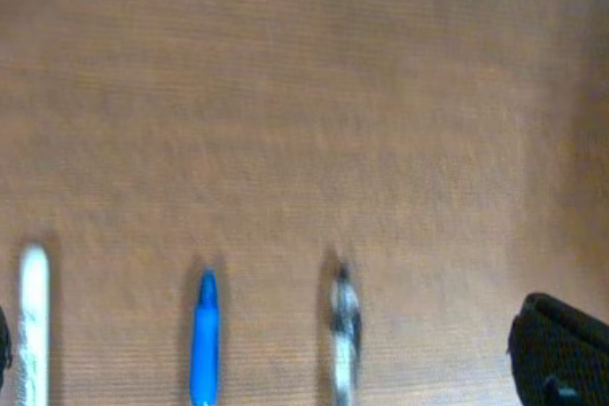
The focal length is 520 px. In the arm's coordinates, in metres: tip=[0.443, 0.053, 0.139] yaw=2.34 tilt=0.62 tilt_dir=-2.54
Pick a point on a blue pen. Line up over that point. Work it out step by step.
Blue pen: at (208, 315)
Going straight down, the gripper lands at: (227, 259)
Gap right in the picture ≈ -0.008 m
Gap up in the picture ≈ -0.023 m
Picture right, in the arm's axes = (cos(yaw), sin(yaw)) = (cos(2.34), sin(2.34)) = (-0.696, 0.718)
Picture up, in the arm's axes = (-sin(yaw), cos(yaw)) = (-0.718, -0.696)
Move = gap right · picture right + gap up · picture up = -0.008 · (-0.696, 0.718) + (-0.023) · (-0.718, -0.696) = (0.022, 0.010) m
Target = tip + move = (0.443, 0.053) + (0.022, 0.010) = (0.465, 0.063) m
Distance to move = √(0.022² + 0.010²) = 0.024 m
Lined up to begin with (within 0.02 m)? 0.024 ≥ 0.02, so no
